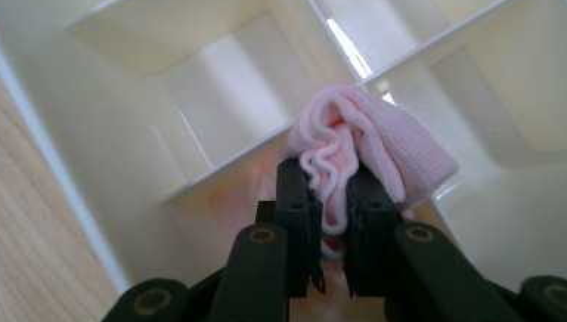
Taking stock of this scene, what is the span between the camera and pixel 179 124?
13.6 centimetres

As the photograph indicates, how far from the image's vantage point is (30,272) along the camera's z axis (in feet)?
0.45

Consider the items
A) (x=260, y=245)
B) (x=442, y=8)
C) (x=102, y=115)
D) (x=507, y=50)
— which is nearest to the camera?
(x=260, y=245)

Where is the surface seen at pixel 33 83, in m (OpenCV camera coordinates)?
(-0.050, -0.016, 0.066)

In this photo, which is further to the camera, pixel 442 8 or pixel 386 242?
pixel 442 8

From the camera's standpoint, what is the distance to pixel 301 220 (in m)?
0.07

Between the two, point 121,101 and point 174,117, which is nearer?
point 121,101

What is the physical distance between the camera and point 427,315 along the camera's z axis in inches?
2.04

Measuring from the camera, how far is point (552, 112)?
0.11m

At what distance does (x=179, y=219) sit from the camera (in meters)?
0.10

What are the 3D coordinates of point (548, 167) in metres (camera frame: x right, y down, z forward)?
(0.097, 0.002, 0.114)

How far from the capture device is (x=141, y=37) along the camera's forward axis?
112 millimetres

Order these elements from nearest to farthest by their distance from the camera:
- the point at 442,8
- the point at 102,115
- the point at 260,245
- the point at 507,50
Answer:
the point at 260,245, the point at 102,115, the point at 507,50, the point at 442,8

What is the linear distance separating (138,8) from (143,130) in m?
0.04

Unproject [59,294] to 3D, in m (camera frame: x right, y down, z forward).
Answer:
(-0.094, 0.056, 0.137)

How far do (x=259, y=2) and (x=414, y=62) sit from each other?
66mm

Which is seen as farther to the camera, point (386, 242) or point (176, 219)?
point (176, 219)

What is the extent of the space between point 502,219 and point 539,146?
3.2 cm

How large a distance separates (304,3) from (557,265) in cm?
14.2

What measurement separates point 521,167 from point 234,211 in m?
0.12

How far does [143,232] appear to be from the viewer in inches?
2.95

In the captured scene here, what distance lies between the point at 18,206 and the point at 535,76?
210 millimetres

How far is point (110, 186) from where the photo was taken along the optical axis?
71 mm
